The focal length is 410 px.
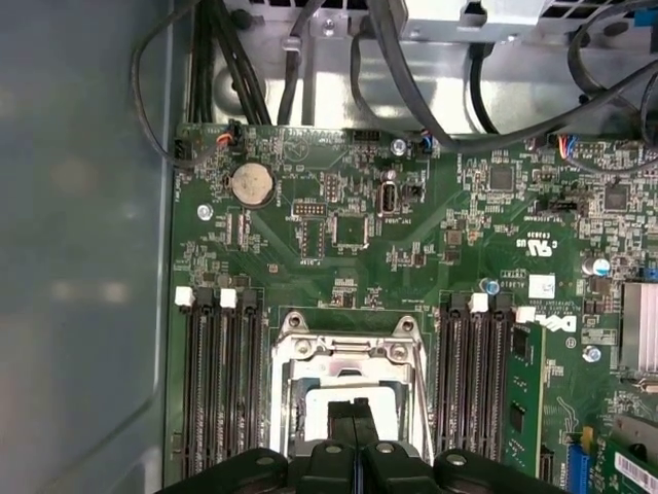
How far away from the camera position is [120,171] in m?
0.16

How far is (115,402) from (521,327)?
0.17 meters

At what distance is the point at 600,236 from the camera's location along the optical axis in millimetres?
202

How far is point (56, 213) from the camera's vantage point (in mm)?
121

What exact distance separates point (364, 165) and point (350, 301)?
2.65 inches

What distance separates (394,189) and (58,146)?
0.13 m

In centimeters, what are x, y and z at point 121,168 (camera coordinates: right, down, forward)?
(-8.0, -3.2, 15.8)

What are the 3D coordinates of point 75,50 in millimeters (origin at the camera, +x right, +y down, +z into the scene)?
(-80, -63, 128)

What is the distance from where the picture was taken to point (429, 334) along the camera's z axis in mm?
201

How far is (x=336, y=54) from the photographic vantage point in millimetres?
216

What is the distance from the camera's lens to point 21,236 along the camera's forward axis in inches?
4.24

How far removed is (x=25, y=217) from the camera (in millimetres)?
109

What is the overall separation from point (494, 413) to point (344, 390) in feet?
0.24

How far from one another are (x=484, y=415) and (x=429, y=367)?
3.5 cm

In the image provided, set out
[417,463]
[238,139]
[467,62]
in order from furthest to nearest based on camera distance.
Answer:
[467,62] > [238,139] > [417,463]

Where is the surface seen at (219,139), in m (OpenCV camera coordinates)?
(-0.048, -0.050, 0.181)

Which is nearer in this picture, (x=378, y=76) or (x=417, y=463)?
(x=417, y=463)

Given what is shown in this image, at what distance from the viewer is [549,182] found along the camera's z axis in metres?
0.20

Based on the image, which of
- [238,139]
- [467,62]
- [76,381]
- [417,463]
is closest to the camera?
[417,463]

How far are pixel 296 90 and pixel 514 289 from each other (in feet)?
0.50

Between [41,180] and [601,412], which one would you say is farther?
[601,412]

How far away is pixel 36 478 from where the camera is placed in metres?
0.12
